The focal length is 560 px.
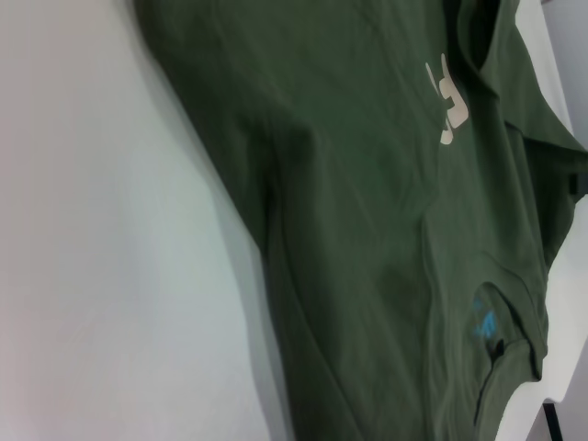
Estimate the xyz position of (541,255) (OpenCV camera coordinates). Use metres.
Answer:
(0.197, 0.024, 0.439)

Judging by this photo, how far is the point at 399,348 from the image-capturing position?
0.767 feet

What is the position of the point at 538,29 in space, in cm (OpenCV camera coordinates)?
(31.0, -24.1, 69.9)

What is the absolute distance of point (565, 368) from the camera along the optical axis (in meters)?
0.488

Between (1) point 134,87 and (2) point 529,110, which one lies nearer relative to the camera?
(1) point 134,87

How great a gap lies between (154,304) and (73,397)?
3.2 cm

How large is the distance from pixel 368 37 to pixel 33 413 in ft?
0.755

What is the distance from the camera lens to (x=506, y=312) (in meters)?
0.375

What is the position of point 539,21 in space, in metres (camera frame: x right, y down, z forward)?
(0.319, -0.258, 0.717)

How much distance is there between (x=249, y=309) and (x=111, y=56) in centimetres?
8.6

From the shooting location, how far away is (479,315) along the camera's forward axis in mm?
334

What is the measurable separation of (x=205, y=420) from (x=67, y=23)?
11.3cm

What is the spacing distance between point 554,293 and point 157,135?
1.496 feet

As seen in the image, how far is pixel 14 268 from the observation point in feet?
0.405

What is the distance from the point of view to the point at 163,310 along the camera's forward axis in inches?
6.03

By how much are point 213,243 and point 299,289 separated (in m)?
0.035

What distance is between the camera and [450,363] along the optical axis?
279 mm

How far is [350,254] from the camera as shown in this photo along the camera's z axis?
218 mm

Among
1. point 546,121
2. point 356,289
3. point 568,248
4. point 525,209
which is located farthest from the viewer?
point 568,248

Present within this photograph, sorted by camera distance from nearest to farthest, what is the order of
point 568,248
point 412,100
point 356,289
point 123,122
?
point 123,122, point 356,289, point 412,100, point 568,248

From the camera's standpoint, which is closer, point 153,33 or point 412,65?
point 153,33

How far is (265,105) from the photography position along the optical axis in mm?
185

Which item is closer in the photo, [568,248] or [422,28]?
[422,28]
